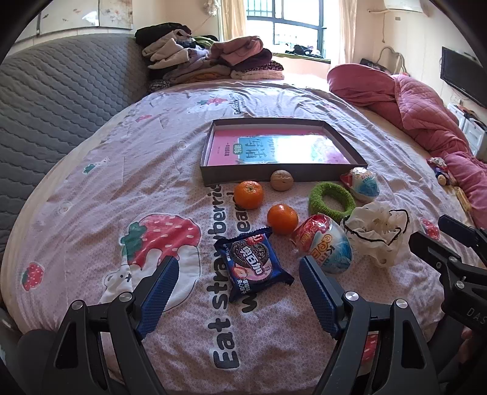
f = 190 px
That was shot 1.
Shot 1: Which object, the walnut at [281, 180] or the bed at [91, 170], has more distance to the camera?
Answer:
the bed
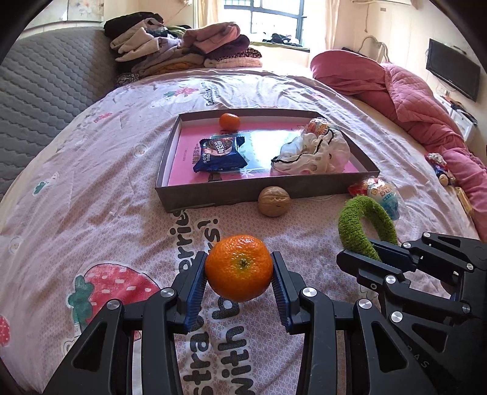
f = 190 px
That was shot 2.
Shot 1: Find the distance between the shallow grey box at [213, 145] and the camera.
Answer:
15.4 inches
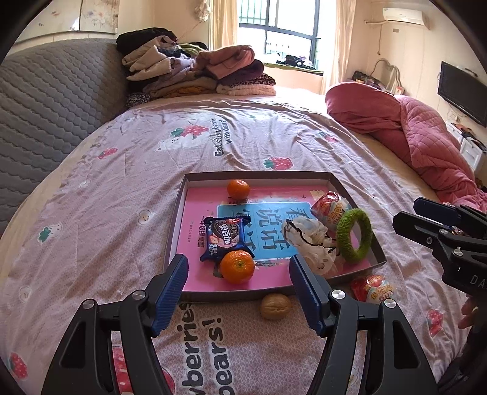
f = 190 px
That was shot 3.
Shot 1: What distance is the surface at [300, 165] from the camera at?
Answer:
11.1 inches
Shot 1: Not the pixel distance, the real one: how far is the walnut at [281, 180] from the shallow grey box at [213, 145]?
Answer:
7.7 inches
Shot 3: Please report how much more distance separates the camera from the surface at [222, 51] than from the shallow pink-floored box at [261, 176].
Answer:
18.7 inches
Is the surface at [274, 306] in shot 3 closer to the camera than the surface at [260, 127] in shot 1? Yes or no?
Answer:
yes
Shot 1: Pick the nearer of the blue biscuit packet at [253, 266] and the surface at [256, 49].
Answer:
the blue biscuit packet at [253, 266]
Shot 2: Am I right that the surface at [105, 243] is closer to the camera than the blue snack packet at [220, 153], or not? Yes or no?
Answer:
yes
